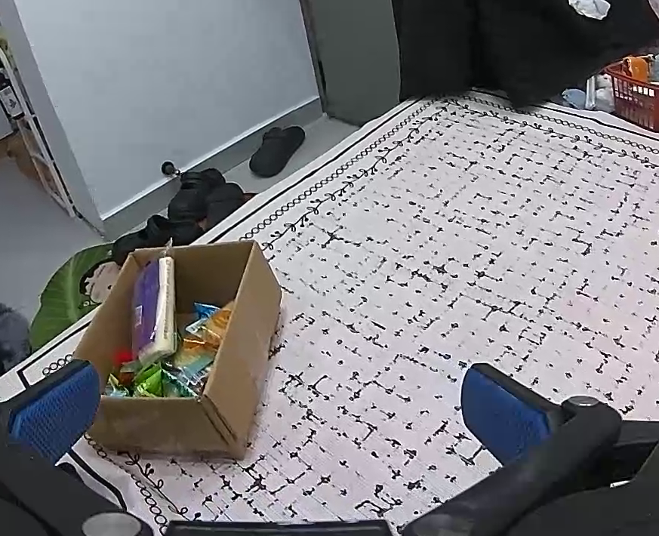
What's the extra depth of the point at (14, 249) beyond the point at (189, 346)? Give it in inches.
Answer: 44.0 inches.
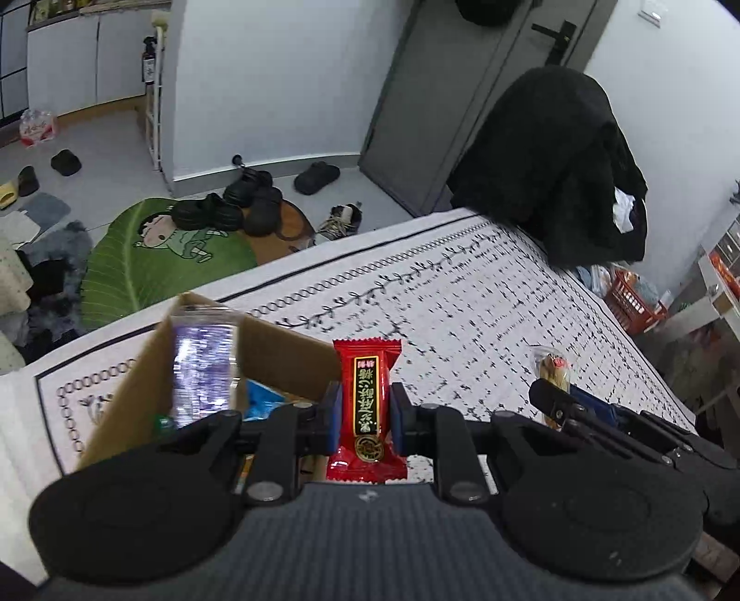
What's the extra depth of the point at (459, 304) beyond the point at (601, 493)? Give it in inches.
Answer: 15.9 inches.
